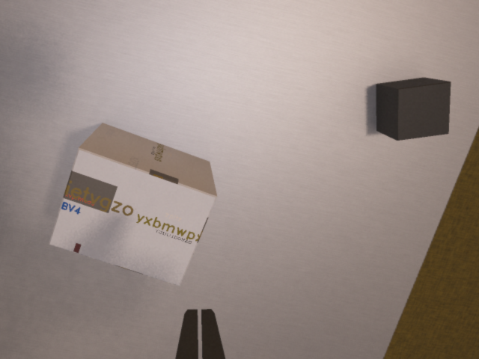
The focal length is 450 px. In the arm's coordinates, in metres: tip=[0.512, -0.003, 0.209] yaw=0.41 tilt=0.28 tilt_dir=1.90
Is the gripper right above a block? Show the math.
Block: pixel (413, 108)
Spot straight below the gripper: (189, 152)
Offset right in the image ≈ 0.138 m
Offset up in the image ≈ 0.034 m
Image right, in the arm's axes = (cos(yaw), sin(yaw)) = (cos(0.41), sin(0.41)) = (0.917, 0.399)
Image up, in the arm's axes = (-sin(yaw), cos(yaw)) = (-0.399, 0.917)
Move = offset right · image right + offset up · image up = 0.138 · (0.917, 0.399) + 0.034 · (-0.399, 0.917) = (0.113, 0.086) m
Goal = tip + move = (0.512, -0.003) + (0.113, 0.086) = (0.625, 0.083) m
Length of the move = √(0.113² + 0.086²) = 0.142 m
Lined up (within 0.02 m)? 0.142 ≥ 0.02, so no
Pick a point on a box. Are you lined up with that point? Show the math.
Box: pixel (135, 204)
Spot straight below the gripper: (189, 152)
Offset right in the image ≈ -0.031 m
Offset up in the image ≈ -0.009 m
Image right, in the arm's axes = (cos(yaw), sin(yaw)) = (cos(0.41), sin(0.41)) = (0.917, 0.399)
Image up, in the arm's axes = (-sin(yaw), cos(yaw)) = (-0.399, 0.917)
Move = offset right · image right + offset up · image up = -0.031 · (0.917, 0.399) + (-0.009) · (-0.399, 0.917) = (-0.025, -0.021) m
Goal = tip + move = (0.512, -0.003) + (-0.025, -0.021) = (0.487, -0.024) m
Length of the move = √((-0.025)² + (-0.021)²) = 0.033 m
Lined up (within 0.02 m)? 0.033 ≥ 0.02, so no
